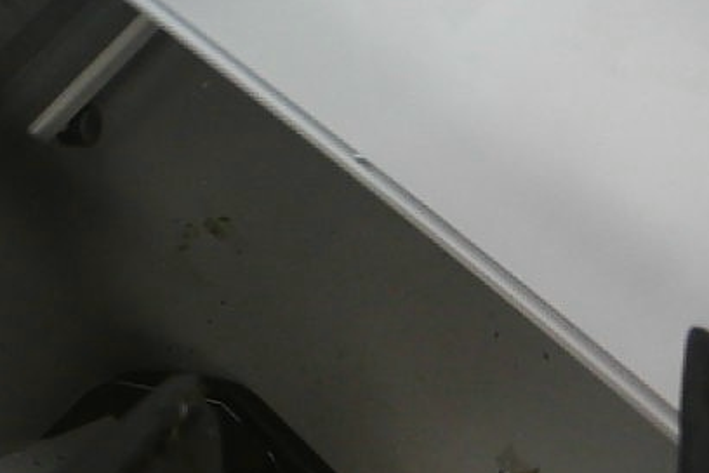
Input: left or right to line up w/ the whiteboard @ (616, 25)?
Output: Right, no doubt.
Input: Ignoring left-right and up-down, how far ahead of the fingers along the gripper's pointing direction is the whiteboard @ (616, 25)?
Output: Roughly 225 mm.
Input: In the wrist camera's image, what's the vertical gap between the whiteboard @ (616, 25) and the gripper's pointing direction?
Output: I'd say 19 mm up.
